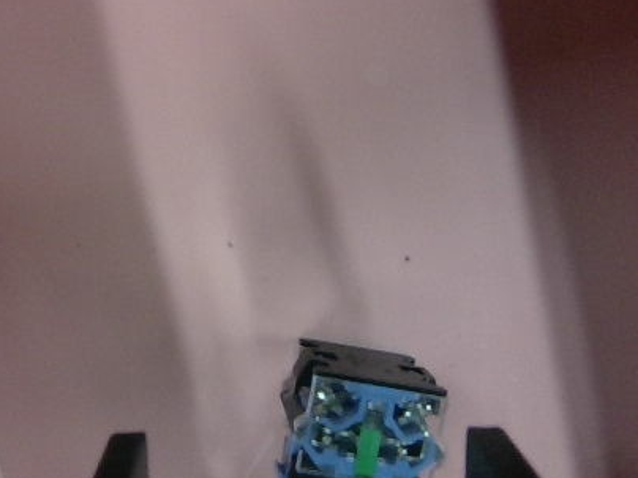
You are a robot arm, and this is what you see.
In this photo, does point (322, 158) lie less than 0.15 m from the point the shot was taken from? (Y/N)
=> N
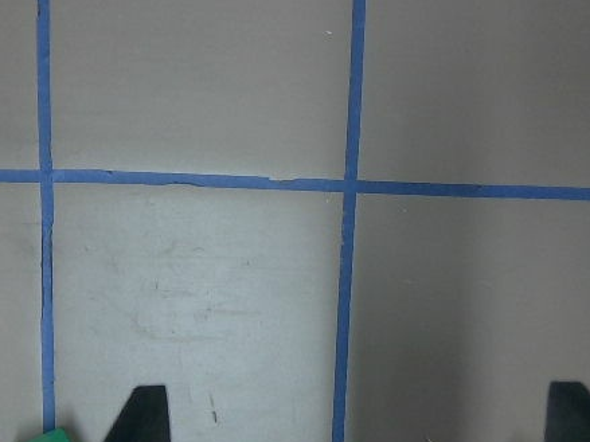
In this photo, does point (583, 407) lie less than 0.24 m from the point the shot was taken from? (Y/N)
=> Y
